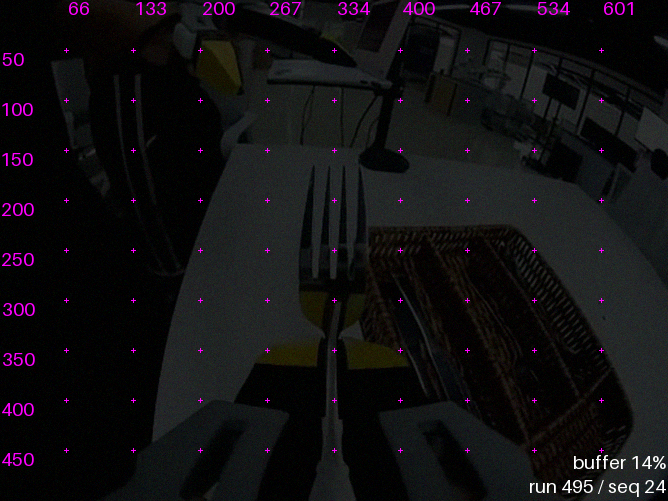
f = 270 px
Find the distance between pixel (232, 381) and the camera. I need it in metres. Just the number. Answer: 0.197
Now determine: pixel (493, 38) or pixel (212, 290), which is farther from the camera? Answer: pixel (493, 38)
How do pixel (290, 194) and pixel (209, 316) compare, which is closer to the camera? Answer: pixel (209, 316)
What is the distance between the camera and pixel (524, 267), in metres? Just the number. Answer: 0.319
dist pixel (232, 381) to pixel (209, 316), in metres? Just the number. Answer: 0.070
